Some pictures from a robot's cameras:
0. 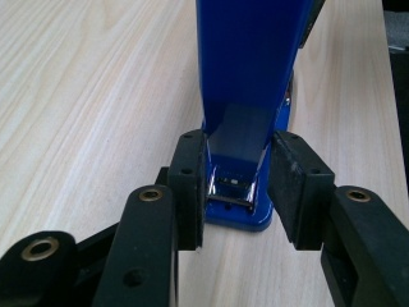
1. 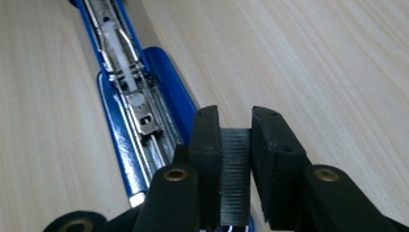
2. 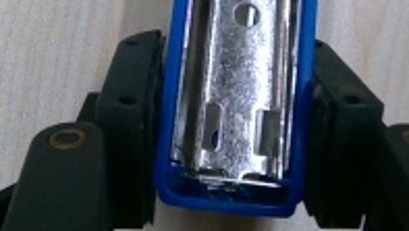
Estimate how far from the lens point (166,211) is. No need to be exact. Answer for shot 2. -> 4 inches
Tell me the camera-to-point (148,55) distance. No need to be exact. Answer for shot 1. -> 7 inches
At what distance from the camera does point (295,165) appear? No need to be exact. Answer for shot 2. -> 3 inches
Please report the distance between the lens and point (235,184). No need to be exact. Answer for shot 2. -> 3 inches
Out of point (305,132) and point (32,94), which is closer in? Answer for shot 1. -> point (305,132)
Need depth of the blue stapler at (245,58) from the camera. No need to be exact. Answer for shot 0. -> 3 inches
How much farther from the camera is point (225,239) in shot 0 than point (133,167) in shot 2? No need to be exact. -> 3 inches
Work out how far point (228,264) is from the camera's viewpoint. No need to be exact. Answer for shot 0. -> 6 inches
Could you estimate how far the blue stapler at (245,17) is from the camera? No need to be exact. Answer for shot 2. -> 3 inches
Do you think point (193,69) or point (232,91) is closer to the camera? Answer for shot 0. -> point (232,91)
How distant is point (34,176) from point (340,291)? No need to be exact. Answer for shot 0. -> 7 inches
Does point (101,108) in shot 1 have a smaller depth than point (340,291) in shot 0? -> no
